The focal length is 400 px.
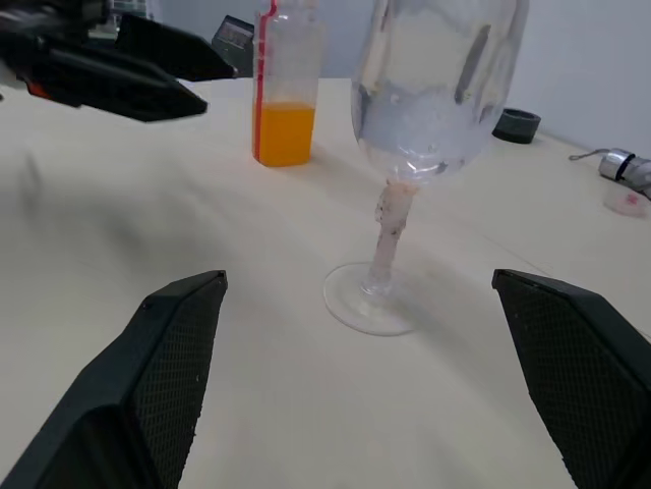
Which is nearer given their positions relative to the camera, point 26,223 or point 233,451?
point 233,451

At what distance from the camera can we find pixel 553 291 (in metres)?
0.079

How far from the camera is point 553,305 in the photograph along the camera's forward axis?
7.7 cm

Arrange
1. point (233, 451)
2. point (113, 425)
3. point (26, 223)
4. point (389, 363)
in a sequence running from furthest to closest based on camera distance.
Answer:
point (26, 223) → point (389, 363) → point (233, 451) → point (113, 425)

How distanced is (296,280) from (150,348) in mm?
197

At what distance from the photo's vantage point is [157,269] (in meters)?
0.249

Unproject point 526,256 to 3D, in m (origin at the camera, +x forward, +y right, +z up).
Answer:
(0.323, 0.166, -0.009)

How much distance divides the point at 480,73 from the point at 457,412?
0.151 meters

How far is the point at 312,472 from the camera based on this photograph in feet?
0.517

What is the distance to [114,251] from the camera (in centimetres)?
26.0

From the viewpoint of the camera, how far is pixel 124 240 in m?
0.270

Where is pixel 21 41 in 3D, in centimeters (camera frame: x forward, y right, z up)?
(17.3, -13.1, 8.9)

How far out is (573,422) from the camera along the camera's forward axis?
0.232 ft

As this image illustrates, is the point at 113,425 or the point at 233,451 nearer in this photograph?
the point at 113,425

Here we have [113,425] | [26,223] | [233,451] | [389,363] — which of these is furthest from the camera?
[26,223]

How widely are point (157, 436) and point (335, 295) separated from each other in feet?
0.631

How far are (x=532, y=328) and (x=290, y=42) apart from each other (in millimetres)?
337

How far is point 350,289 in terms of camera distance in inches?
10.18

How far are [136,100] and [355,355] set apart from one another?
164 mm

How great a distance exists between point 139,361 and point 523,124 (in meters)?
0.639

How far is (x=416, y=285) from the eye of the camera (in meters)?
0.272

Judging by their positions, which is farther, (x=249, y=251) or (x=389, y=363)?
(x=249, y=251)

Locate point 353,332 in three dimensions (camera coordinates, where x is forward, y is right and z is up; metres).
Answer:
(0.229, 0.019, -0.049)
